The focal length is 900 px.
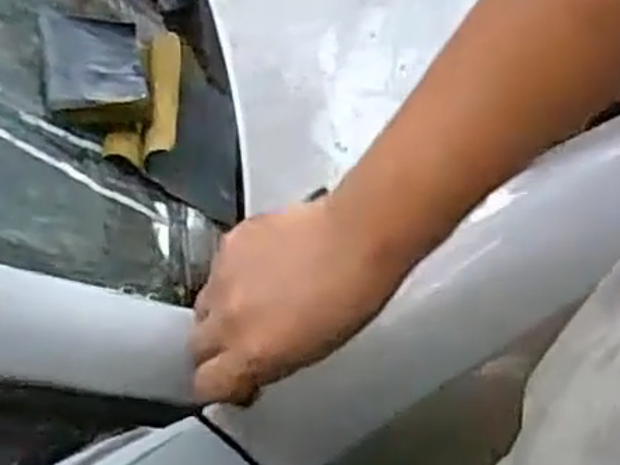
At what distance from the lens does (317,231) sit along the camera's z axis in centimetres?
46.7

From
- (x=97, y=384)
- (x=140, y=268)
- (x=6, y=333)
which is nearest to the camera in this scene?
(x=6, y=333)

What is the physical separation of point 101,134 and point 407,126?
8.79 inches

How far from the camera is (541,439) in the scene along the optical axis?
0.389 metres

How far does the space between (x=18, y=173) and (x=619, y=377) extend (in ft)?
1.123

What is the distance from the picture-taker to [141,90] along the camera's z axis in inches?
24.06

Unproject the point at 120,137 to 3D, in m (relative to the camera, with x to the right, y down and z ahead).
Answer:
(-0.128, -0.063, 0.593)

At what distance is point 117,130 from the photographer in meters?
0.594

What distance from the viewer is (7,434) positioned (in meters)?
0.461

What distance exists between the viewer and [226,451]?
557 mm

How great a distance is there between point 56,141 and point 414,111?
0.749 feet

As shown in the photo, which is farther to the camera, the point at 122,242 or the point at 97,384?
the point at 122,242

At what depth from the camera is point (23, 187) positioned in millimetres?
511

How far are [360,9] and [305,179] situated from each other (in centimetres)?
12.9

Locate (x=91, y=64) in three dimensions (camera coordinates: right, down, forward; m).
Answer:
(-0.151, -0.115, 0.609)

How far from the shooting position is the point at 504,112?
0.458 meters

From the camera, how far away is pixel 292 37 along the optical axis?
2.081 feet

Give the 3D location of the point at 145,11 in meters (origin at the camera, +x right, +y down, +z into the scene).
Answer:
(-0.141, -0.187, 0.758)

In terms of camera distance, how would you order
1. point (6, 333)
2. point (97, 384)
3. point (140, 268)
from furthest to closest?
point (140, 268) → point (97, 384) → point (6, 333)

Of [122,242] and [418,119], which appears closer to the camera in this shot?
[418,119]

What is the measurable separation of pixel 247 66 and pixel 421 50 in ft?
0.387

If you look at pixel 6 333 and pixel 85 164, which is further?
pixel 85 164

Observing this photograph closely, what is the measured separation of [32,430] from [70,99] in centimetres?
21.3
